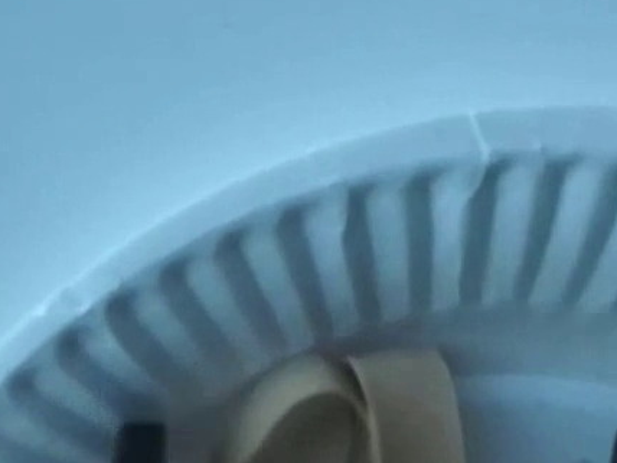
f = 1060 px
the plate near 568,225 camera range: 15.0 cm
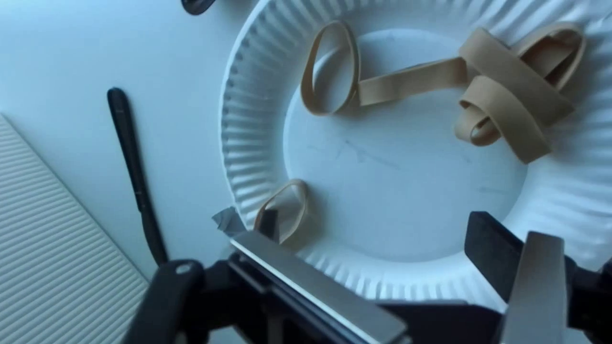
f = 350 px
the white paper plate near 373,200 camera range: 22.3 cm
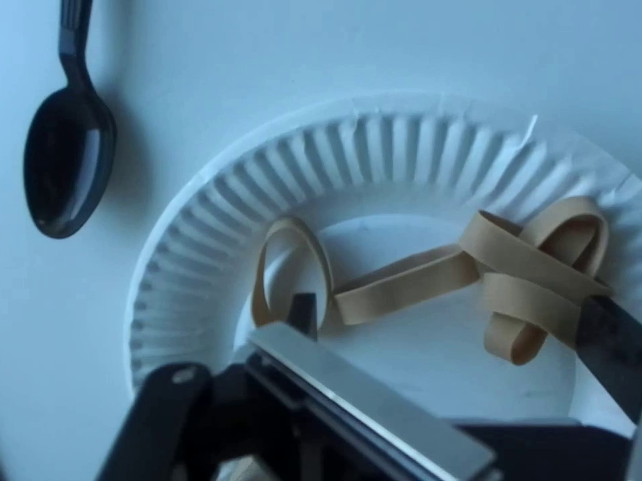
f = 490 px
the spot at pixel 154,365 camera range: 20.9 cm
